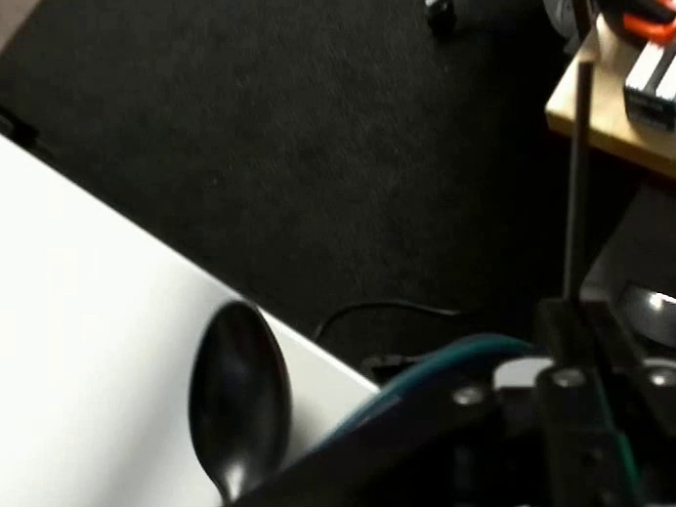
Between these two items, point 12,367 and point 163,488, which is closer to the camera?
point 163,488

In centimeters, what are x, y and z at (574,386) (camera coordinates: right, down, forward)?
(4.1, 2.3, 11.8)

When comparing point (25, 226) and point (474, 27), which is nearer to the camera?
point (25, 226)

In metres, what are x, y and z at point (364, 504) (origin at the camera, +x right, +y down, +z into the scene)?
(0.004, 0.034, 0.096)

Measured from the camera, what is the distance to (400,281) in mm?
1367

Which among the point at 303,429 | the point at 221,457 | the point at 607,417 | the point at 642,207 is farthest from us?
the point at 642,207

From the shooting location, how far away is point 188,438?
17.19 inches

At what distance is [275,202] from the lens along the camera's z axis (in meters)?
1.55

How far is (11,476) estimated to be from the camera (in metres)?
0.48

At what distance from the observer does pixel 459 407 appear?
0.12 metres

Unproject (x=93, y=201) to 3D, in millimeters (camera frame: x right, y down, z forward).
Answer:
(-169, -36, 536)

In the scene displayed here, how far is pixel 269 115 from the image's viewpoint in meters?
1.65

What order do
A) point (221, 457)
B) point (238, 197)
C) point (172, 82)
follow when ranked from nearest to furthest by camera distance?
point (221, 457), point (238, 197), point (172, 82)

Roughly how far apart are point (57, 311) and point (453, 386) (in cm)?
44.3

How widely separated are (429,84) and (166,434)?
46.89 inches

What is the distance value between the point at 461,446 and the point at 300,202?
4.678 feet

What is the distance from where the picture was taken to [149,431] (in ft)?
1.47

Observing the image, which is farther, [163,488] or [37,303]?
[37,303]

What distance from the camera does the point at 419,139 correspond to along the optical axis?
1.46 m

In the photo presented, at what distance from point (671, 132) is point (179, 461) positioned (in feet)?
1.29

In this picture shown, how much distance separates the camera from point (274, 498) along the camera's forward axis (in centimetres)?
9.6

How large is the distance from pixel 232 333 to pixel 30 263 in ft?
0.73

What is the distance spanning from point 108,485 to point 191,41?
1.53 meters
